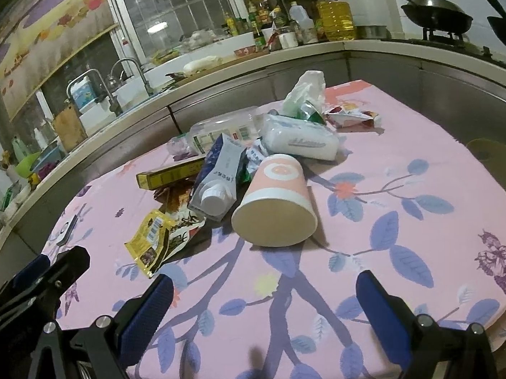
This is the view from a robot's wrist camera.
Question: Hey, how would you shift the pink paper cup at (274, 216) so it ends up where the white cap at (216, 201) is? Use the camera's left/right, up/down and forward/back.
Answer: left 5.8 centimeters; up 1.5 centimeters; forward 3.7 centimeters

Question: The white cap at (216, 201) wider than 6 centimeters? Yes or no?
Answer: no

